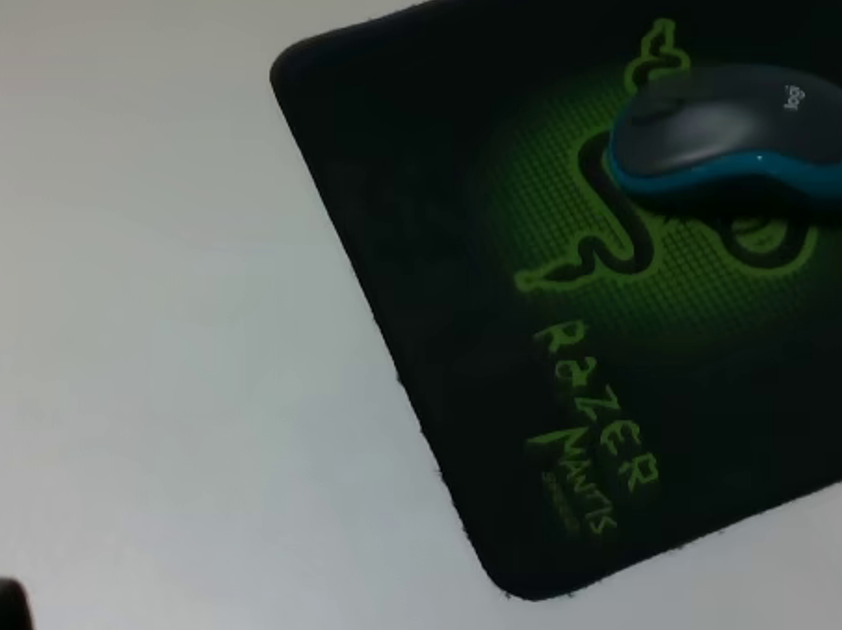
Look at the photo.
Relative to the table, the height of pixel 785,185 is 2 centimeters.
